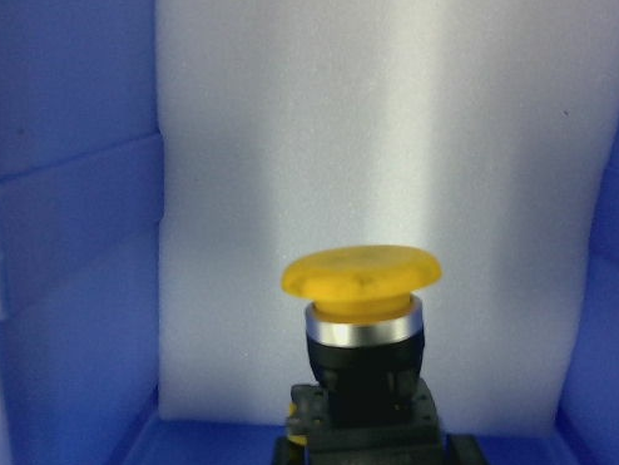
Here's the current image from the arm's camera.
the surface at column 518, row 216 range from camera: 22.9 cm.
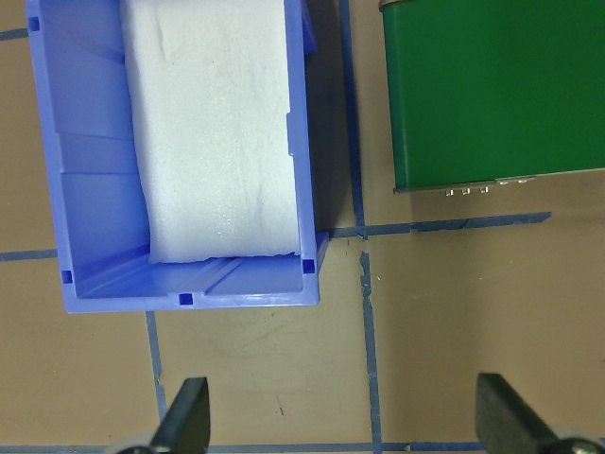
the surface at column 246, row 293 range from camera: 32.8 cm.
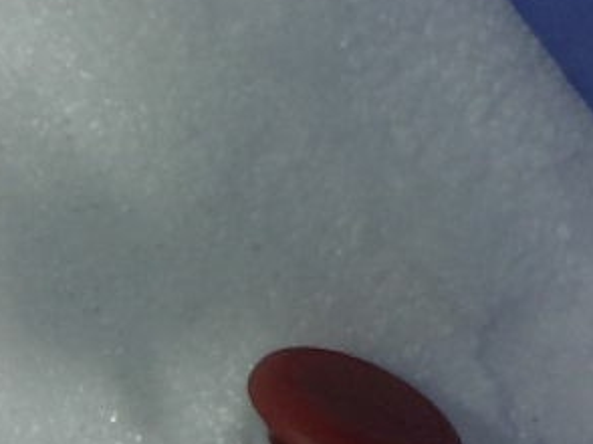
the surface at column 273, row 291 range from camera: 17.5 cm.
